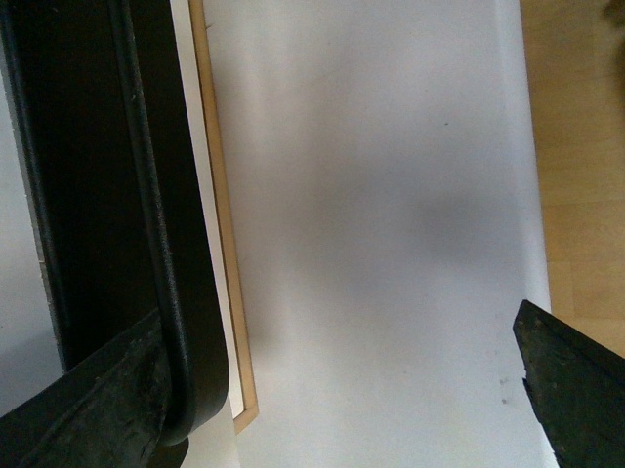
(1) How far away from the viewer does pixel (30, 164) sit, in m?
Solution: 0.088
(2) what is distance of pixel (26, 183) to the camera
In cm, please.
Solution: 8.9
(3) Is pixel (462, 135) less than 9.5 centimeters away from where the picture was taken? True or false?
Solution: false
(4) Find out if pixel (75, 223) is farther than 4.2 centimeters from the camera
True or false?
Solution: true
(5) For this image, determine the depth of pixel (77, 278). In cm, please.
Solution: 9.1
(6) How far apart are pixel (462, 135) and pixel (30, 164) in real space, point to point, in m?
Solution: 0.188
